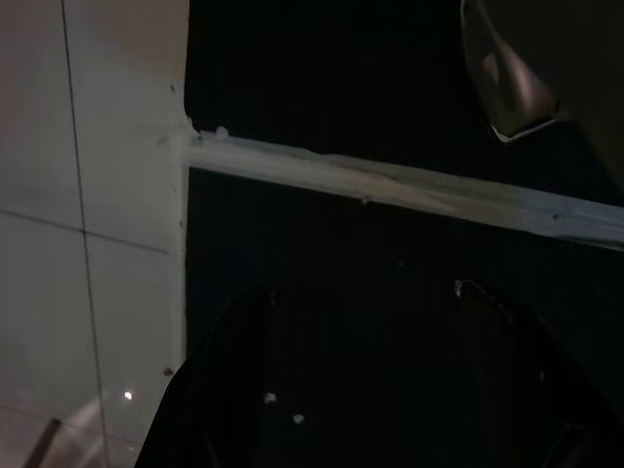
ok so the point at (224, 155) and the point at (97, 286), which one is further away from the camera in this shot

The point at (97, 286)

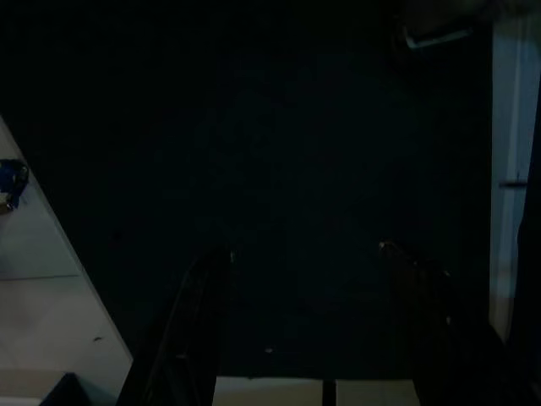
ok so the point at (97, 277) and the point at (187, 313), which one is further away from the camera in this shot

The point at (97, 277)

